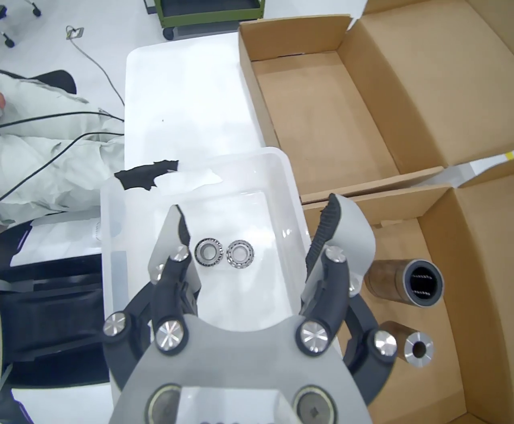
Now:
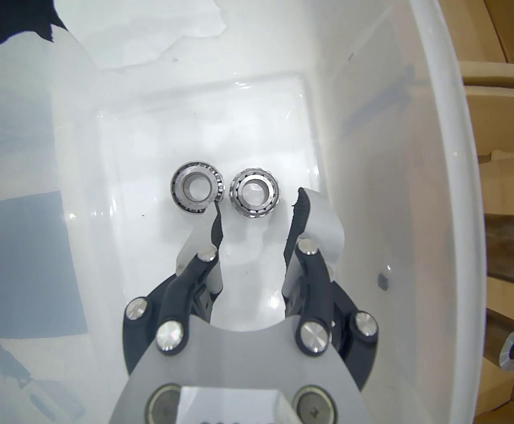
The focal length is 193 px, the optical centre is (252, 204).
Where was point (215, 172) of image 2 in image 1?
[218, 243]
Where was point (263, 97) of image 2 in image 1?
[243, 201]
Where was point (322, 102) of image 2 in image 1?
[273, 204]
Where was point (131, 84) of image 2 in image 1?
[174, 197]
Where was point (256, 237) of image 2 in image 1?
[241, 280]
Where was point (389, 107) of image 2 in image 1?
[288, 216]
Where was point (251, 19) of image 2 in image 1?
[237, 162]
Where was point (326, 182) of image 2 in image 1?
[280, 246]
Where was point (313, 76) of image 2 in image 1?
[268, 191]
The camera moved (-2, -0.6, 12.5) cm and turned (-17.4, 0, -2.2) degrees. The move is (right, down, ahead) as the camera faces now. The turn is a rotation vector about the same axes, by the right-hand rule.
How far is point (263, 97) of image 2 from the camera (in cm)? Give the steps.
Same point in image 1: (243, 201)
Lens distortion: small
With the camera's turn undone = (243, 201) rotated by (17.4, 0, 2.2) degrees = (244, 140)
Parallax in y = 140 - 97 = 43 px
Pixels from centre = 140 - 204 = -64 px
Depth = (focal length * move down - pixels from centre * move ahead) / parallax = (193 * (-0.6) - (-64) * 12.5) / 43 = (-115.8 - (-800)) / 43 = 684.2 / 43 = 15.9 cm
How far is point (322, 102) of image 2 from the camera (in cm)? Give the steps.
Same point in image 1: (273, 204)
Lens distortion: small
With the camera's turn undone = (273, 204) rotated by (17.4, 0, 2.2) degrees = (275, 144)
Parallax in x = 275 - 322 = -47 px
Pixels from centre = 275 - 252 = 23 px
Depth = (focal length * move right - pixels from centre * move ahead) / parallax = (193 * (-2) - 23 * 12.5) / (-47) = (-386 - 287.5) / (-47) = -673.5 / (-47) = 14.3 cm
